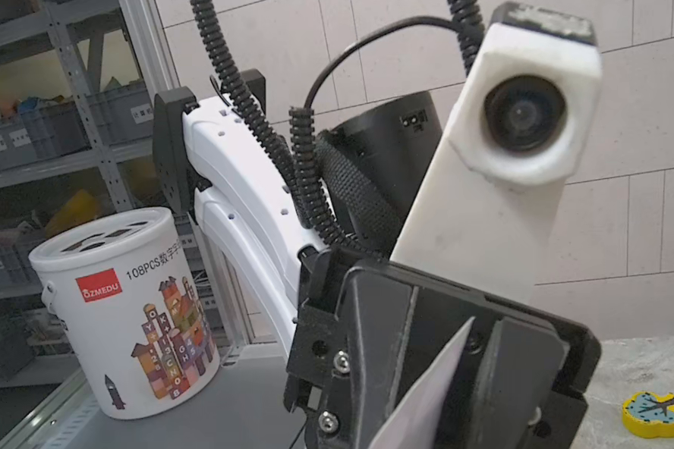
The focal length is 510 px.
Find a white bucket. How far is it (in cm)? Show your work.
Position in the image: (116, 277)
Edge pixels: (95, 221), (159, 412)
Size in pixels = sqrt((159 - 95)^2 + (412 - 221)^2) = 201 px
Real size: about 26.4 cm
Distance = focal length * real size / size in pixels = 510 * 26.4 / 201 = 67.0 cm
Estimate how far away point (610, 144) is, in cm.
59.2
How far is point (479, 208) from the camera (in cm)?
16.3
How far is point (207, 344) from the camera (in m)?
0.73
